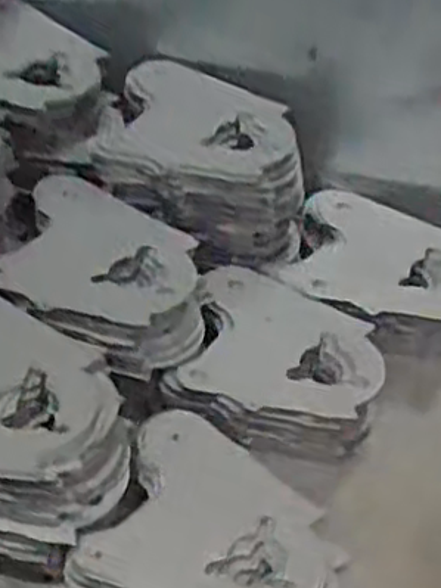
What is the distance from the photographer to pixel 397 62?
0.73 meters

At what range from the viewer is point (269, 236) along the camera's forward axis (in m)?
0.73

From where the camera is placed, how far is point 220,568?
52.6cm

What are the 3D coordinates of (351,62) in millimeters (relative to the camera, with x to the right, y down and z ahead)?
(103, -179, 750)

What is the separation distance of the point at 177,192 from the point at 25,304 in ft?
0.52

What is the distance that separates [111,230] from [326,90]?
235mm

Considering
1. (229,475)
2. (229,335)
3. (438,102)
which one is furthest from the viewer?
(438,102)

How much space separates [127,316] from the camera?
60.9cm

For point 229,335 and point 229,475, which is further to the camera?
point 229,335

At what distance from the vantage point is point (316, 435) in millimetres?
616

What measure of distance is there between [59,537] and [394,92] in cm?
44.6

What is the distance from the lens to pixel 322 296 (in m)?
0.69

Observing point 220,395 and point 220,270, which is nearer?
point 220,395

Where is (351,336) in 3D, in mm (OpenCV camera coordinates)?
(96, 32, 669)

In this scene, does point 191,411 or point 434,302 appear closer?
point 191,411

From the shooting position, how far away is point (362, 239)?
74.9 cm

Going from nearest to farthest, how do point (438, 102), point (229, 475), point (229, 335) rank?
point (229, 475) < point (229, 335) < point (438, 102)

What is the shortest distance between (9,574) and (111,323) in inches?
6.84

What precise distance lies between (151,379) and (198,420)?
0.04m

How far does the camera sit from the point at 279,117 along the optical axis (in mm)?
748

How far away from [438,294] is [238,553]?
282 millimetres

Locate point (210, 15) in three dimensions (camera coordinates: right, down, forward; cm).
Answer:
(-0.9, -24.4, 85.7)

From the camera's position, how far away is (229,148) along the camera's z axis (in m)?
0.72
